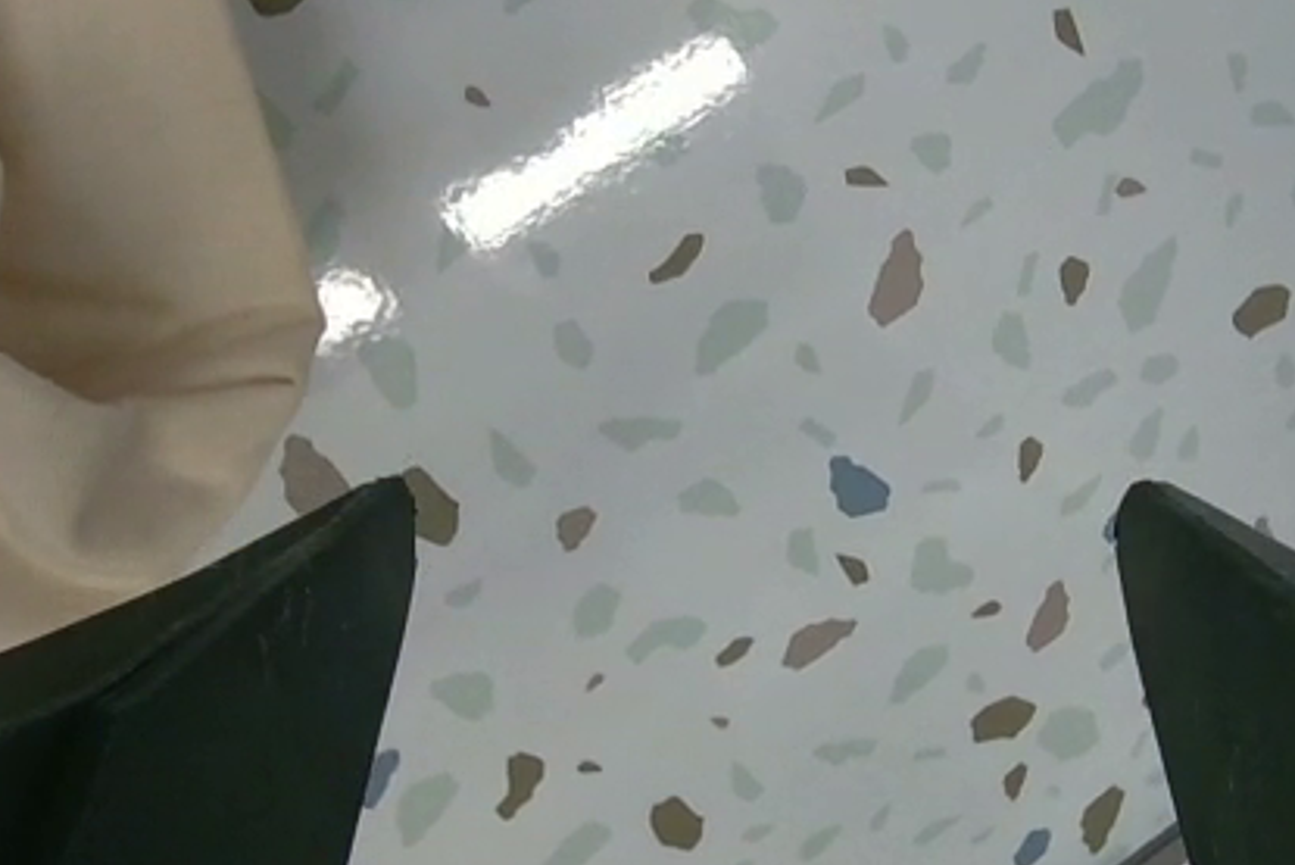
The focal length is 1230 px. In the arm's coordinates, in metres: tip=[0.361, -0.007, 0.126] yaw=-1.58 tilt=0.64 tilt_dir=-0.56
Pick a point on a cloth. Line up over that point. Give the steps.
Cloth: pixel (35, 301)
Spot straight below the gripper: (564, 274)
Error right in the picture ~ -0.095 m
Error up in the picture ~ 0.005 m (measured in the arm's xy plane; from this camera angle, the point appears below the landing spot)
Picture right, in the arm's axes = (cos(yaw), sin(yaw)) = (cos(-1.58), sin(-1.58)) = (-0.009, -1.000)
Picture up, in the arm's axes = (-sin(yaw), cos(yaw)) = (1.000, -0.009)
Move = error right * picture right + error up * picture up = -0.095 * (-0.009, -1.000) + 0.005 * (1.000, -0.009) = (0.006, 0.095) m
Target = tip + move = (0.361, -0.007) + (0.006, 0.095) = (0.367, 0.088) m
Distance to move = sqrt(0.006**2 + 0.095**2) = 0.095 m
Lined up before moving (within 0.02 m)? 0.095 >= 0.02, so no
